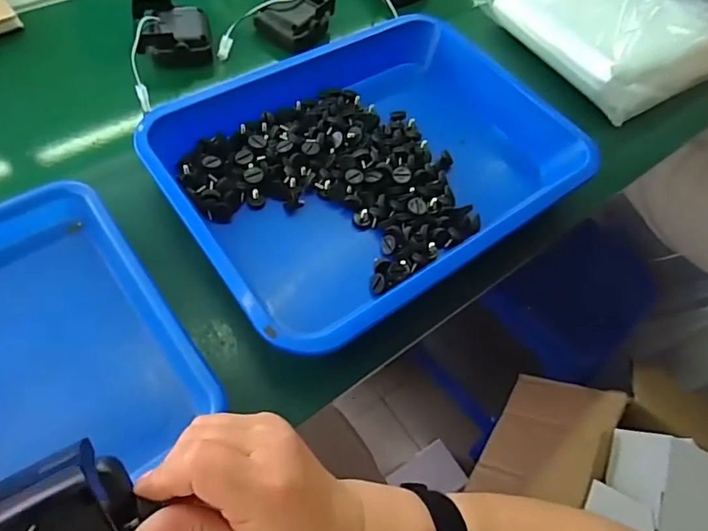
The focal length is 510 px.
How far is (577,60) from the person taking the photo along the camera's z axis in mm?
564

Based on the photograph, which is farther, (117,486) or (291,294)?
(291,294)

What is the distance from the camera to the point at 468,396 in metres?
1.025

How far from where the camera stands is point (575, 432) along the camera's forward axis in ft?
2.512

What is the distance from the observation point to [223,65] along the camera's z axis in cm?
55.6

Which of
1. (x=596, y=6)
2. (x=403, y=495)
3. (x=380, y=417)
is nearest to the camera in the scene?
(x=403, y=495)

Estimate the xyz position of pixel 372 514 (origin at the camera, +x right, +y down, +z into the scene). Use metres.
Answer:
(0.009, 0.131, 0.282)

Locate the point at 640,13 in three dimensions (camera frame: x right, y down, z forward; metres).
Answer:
(0.331, -0.295, 0.595)

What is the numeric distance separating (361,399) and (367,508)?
886 mm

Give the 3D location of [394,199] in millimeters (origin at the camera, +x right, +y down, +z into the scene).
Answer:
(34, -60, 454)

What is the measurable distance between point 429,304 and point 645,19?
1.439 ft

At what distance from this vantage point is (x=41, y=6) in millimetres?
518

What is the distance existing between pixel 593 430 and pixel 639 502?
134 millimetres

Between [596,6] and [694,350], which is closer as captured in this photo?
[596,6]

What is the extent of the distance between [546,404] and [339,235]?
1.727 ft

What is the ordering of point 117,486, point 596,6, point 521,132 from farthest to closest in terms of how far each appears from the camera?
1. point 596,6
2. point 521,132
3. point 117,486

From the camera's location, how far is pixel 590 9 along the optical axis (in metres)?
0.642

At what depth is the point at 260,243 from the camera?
0.433 meters

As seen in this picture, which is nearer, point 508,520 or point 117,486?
point 117,486

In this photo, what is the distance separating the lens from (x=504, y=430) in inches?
32.28

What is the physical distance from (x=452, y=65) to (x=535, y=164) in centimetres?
13.9

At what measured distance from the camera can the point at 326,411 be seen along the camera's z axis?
629mm

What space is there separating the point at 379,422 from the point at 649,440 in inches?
23.22
